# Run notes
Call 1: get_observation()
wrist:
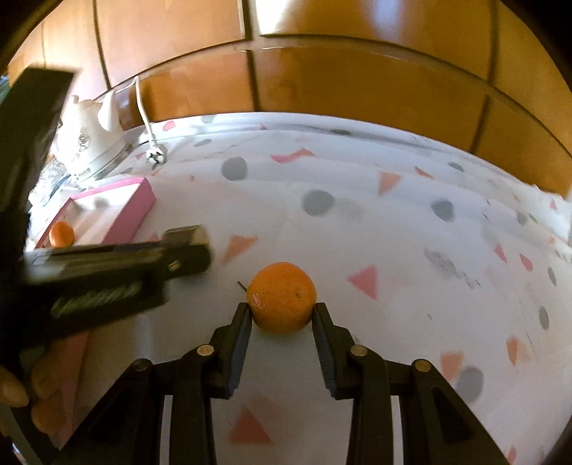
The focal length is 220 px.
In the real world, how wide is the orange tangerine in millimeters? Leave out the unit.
36
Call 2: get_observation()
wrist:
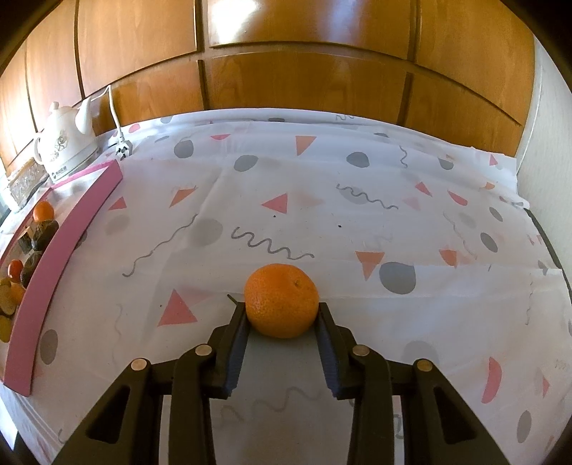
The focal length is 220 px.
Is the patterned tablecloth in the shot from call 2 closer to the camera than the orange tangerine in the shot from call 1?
no
